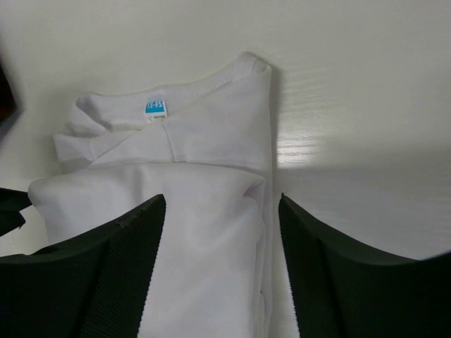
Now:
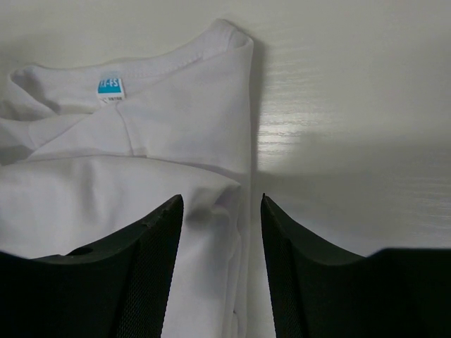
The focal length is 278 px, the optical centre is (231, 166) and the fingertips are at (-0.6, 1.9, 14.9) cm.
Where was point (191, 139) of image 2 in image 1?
[224, 145]
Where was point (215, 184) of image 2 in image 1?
[243, 180]
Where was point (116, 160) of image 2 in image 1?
[160, 165]
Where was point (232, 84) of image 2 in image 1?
[256, 101]
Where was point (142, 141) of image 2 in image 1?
[182, 150]
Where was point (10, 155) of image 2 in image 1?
[74, 165]
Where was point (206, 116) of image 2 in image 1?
[235, 126]
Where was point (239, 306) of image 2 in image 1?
[265, 286]
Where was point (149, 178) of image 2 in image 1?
[190, 178]
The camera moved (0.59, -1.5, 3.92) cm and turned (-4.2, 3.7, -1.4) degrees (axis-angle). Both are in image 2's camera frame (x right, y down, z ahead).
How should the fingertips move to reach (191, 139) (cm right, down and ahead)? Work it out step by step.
Match in image 1: (224, 145)
Lens distortion: small
Without the rotation = (224, 145) rotated by (4.2, -3.7, 1.4) degrees = (207, 124)
Parallax in x = 207 − 191 = 16 px
Pixels from centre = 207 − 231 = -24 px
Depth = (focal length × move right − pixels from centre × move ahead) / parallax = (278 × 0.59 − (-24) × 3.92) / 16 = (164.02 − (-94.08)) / 16 = 258.1 / 16 = 16.1 cm
Right of the camera = (x − centre x) × depth / focal length = (191 − 231) × 16.1 / 278 = -2.3 cm
Down from the camera = (y − centre y) × depth / focal length = (139 − 166) × 16.1 / 278 = -1.6 cm
Offset = (right, down, depth) − fingertips = (-2.3, -1.6, 16.1) − (-0.6, 1.9, 14.9) = (-1.7, -3.5, 1.2) cm
Between the fingers? no
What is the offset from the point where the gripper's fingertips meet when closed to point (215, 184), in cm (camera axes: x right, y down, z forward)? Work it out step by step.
Match in image 1: (243, 180)
Lens distortion: small
Without the rotation = (243, 180) rotated by (4.2, -3.7, 1.4) degrees = (225, 160)
Parallax in y = 160 − 184 = -24 px
Pixels from centre = 160 − 166 = -6 px
Depth = (focal length × move down − pixels from centre × move ahead) / parallax = (278 × (-1.5) − (-6) × 3.92) / (-24) = (-417 − (-23.52)) / (-24) = -393.48 / (-24) = 16.4 cm
Right of the camera = (x − centre x) × depth / focal length = (215 − 231) × 16.4 / 278 = -0.9 cm
Down from the camera = (y − centre y) × depth / focal length = (184 − 166) × 16.4 / 278 = 1.1 cm
Offset = (right, down, depth) − fingertips = (-0.9, 1.1, 16.4) − (-0.6, 1.9, 14.9) = (-0.3, -0.8, 1.5) cm
Between the fingers? no
